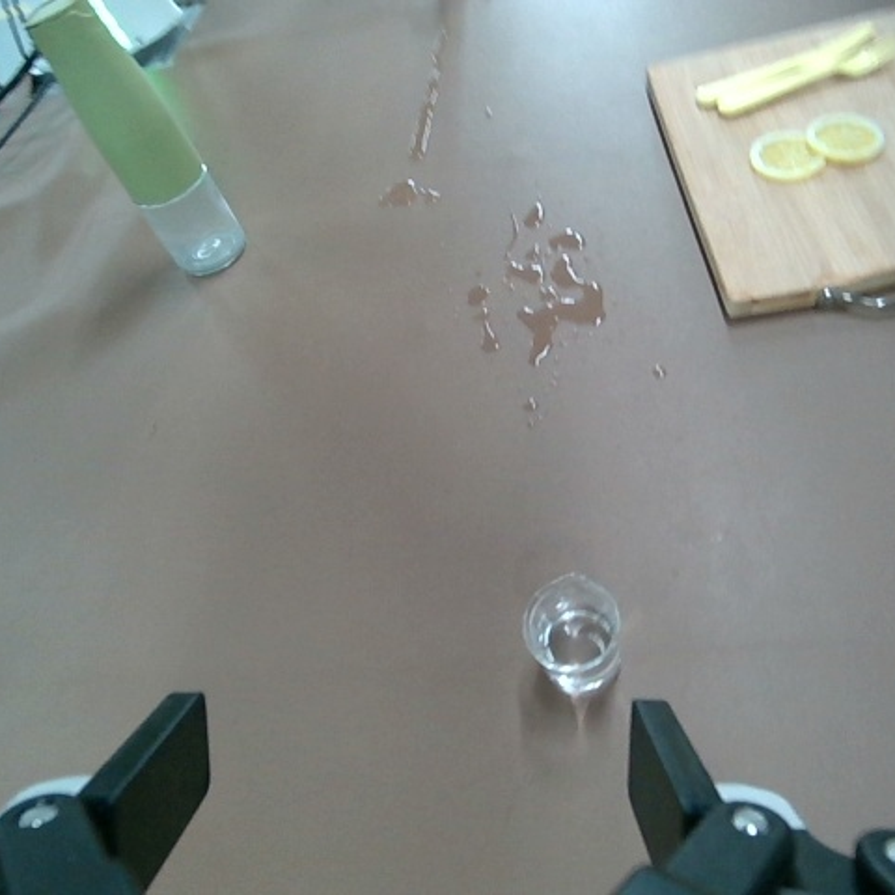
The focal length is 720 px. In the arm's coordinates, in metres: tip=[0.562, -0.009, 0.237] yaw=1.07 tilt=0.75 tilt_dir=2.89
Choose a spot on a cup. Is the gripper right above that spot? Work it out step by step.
Cup: at (573, 619)
Going straight down, the gripper lands at: (561, 836)
Error right in the picture: about 0.017 m
Error up in the picture: about 0.113 m
Picture right, in the arm's axes = (cos(yaw), sin(yaw)) = (cos(1.07), sin(1.07)) = (0.480, 0.877)
Picture up, in the arm's axes = (-sin(yaw), cos(yaw)) = (-0.877, 0.480)
Move = error right * picture right + error up * picture up = 0.017 * (0.480, 0.877) + 0.113 * (-0.877, 0.480) = (-0.091, 0.069) m
Target = tip + move = (0.562, -0.009) + (-0.091, 0.069) = (0.471, 0.060) m
Distance to move = sqrt((-0.091)^2 + 0.069^2) = 0.114 m
Lined up (within 0.02 m)? 0.114 >= 0.02, so no
